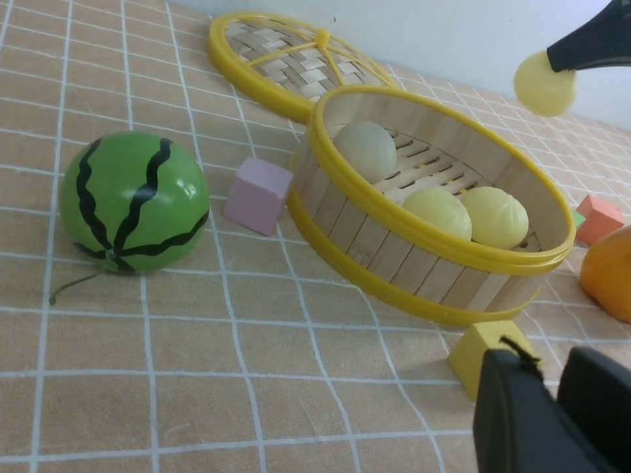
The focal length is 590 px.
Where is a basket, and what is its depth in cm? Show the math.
Pixel: (462, 283)
Edges: (302, 141), (545, 276)
Apparent size = sqrt((545 - 302)^2 + (276 - 141)^2) = 278 px
True size: about 19.2 cm
Distance from the camera = focal length * true size / apparent size = 590 * 19.2 / 278 = 40.7 cm
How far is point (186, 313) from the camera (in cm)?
32.5
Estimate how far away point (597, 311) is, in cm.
50.3
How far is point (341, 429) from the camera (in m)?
0.303
